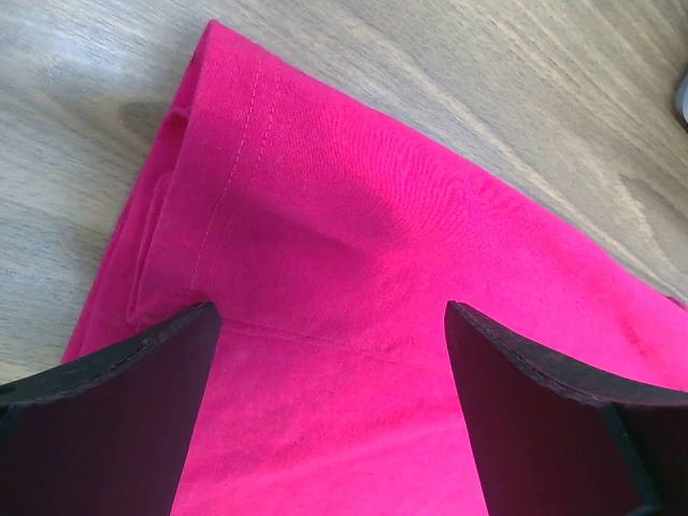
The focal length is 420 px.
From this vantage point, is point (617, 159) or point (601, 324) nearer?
point (617, 159)

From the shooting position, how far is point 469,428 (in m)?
0.124

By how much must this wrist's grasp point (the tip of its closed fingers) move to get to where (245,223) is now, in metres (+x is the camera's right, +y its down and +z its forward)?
(-0.030, -0.031, 0.000)

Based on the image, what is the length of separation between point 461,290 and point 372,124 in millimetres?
91

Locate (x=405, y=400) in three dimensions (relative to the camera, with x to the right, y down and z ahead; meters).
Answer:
(0.028, 0.066, 0.203)

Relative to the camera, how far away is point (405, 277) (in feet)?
0.605

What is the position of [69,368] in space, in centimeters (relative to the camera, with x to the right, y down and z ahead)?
(-5.8, 2.2, 8.7)

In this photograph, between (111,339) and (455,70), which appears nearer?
(111,339)

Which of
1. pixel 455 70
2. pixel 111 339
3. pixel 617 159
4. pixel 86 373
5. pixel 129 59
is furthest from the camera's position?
pixel 617 159

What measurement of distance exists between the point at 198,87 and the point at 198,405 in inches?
3.87

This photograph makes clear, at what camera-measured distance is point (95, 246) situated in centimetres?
13.3

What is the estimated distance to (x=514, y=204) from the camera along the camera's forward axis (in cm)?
18.8

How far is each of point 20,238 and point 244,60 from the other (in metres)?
0.086

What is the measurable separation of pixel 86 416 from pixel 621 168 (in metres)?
0.247

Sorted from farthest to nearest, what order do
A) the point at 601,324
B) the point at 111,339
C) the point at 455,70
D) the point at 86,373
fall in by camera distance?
the point at 601,324 → the point at 455,70 → the point at 111,339 → the point at 86,373

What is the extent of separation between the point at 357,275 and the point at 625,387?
113mm

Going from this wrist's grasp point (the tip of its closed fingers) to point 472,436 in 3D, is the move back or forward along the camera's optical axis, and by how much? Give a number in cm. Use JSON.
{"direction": "back", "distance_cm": 2.8}

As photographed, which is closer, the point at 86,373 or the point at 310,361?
the point at 86,373

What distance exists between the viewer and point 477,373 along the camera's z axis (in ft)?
0.379

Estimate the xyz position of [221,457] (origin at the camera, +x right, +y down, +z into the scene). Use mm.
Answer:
(-52, 80, 173)

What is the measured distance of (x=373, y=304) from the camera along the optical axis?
0.182 metres

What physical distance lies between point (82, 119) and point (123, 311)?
0.061 meters

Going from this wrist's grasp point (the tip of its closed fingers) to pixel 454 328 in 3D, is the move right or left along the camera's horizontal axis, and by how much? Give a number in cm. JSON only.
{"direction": "right", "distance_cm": 4.2}

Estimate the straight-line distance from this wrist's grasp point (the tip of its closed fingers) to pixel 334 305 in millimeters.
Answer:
25

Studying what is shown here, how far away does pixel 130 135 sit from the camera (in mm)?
127

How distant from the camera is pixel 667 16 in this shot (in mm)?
195

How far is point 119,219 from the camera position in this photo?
0.436 feet
